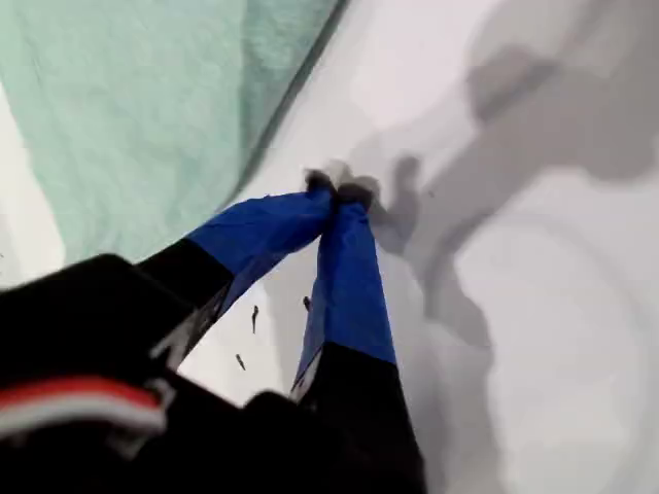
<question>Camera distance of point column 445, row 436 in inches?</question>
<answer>Close to 7.4 in.</answer>
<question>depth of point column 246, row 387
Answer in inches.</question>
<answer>It's 9.3 in away.</answer>
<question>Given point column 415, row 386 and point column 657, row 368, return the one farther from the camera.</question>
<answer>Point column 415, row 386 is further away.</answer>
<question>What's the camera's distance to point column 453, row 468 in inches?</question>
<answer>About 7.4 in.</answer>
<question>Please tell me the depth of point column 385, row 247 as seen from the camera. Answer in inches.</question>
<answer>I'd say 7.5 in.</answer>
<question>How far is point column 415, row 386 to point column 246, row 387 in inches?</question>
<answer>~3.3 in</answer>
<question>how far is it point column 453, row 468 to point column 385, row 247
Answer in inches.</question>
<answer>Roughly 3.4 in in a straight line.</answer>
